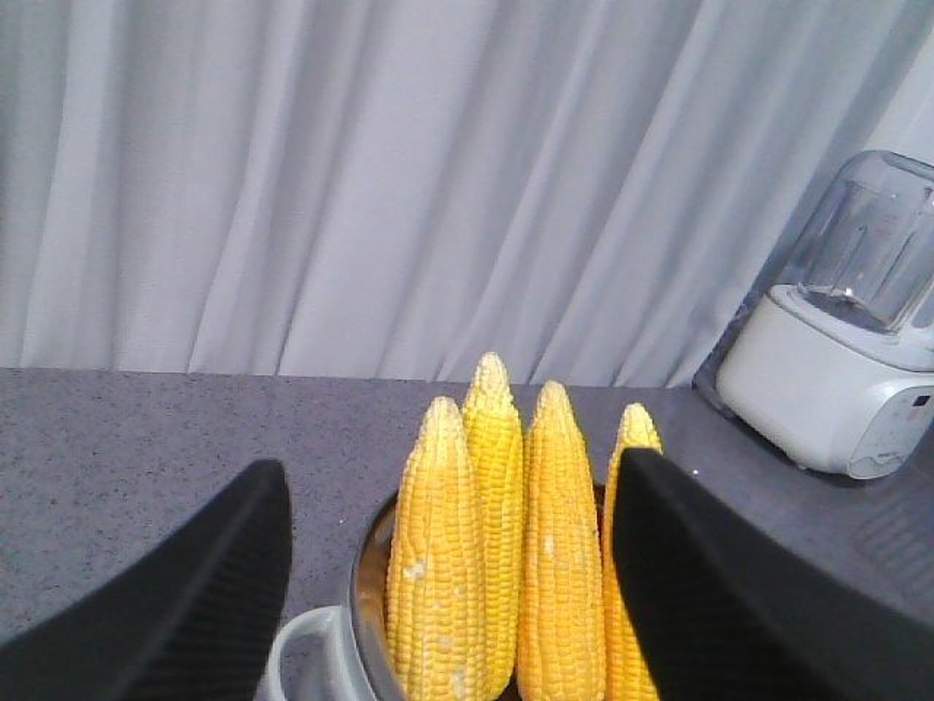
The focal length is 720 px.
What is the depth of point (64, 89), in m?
0.514
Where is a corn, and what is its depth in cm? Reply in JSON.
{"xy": [562, 646], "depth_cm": 38.7}
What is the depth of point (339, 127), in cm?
62.4
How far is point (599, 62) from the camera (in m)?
0.686
